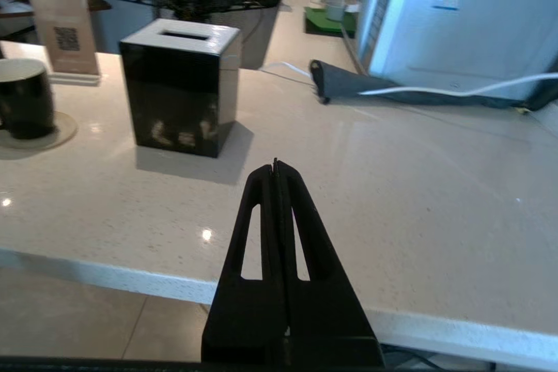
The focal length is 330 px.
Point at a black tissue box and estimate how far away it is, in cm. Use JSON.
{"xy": [179, 55], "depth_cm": 38.1}
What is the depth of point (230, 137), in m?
0.509
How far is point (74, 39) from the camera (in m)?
0.618
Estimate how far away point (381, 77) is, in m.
0.654
